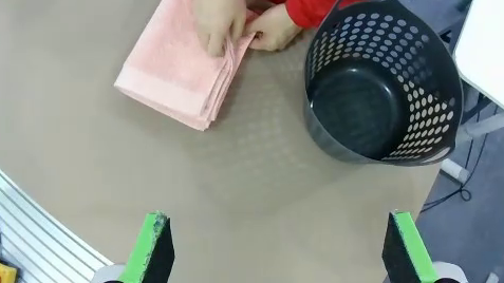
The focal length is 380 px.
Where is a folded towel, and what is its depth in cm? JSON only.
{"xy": [179, 58], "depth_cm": 66.0}
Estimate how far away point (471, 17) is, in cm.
78.5
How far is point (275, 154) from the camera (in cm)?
69.7
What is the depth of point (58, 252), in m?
0.774
